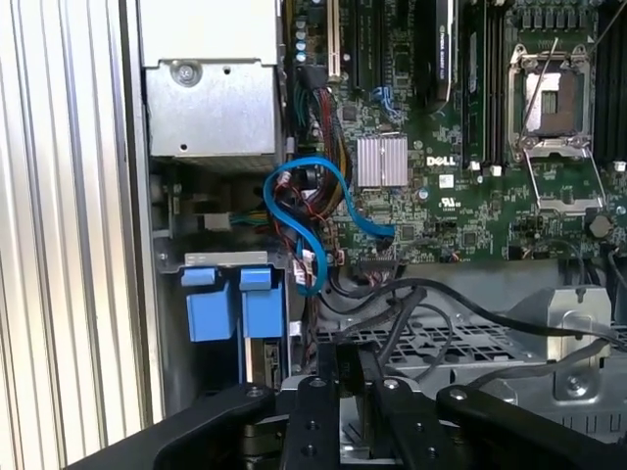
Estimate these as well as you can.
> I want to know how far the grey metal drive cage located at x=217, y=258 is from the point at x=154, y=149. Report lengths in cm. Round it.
approx 6 centimeters
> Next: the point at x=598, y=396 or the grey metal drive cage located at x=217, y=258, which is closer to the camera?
the grey metal drive cage located at x=217, y=258
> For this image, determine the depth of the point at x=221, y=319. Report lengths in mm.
Somewhere near 211 millimeters.
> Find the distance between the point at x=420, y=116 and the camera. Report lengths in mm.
It's roughly 343 millimeters from the lens.
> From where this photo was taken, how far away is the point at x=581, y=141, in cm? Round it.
Close to 35 centimeters.
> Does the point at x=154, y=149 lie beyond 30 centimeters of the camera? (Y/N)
N
